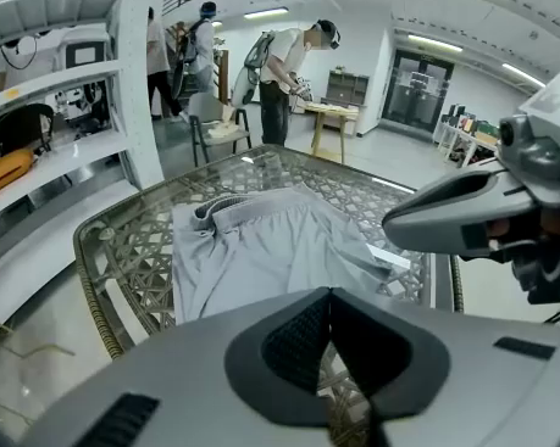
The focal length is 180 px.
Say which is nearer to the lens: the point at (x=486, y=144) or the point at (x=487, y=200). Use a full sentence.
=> Of the point at (x=486, y=144) and the point at (x=487, y=200), the lower depth value goes to the point at (x=487, y=200).
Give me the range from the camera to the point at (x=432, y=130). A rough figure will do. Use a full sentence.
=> Relative to the camera, the point at (x=432, y=130) sits at a depth of 3.7 meters.
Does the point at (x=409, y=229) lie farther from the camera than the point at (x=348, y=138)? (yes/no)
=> No.
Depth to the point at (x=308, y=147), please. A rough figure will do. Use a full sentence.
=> Relative to the camera, the point at (x=308, y=147) sits at a depth of 2.6 meters.
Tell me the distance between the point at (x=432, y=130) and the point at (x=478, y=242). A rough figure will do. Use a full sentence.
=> The distance of the point at (x=432, y=130) from the point at (x=478, y=242) is about 6.2 meters.
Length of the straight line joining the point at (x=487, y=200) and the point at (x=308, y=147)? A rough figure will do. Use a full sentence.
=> Taking depth into account, the point at (x=487, y=200) and the point at (x=308, y=147) are 2.8 meters apart.
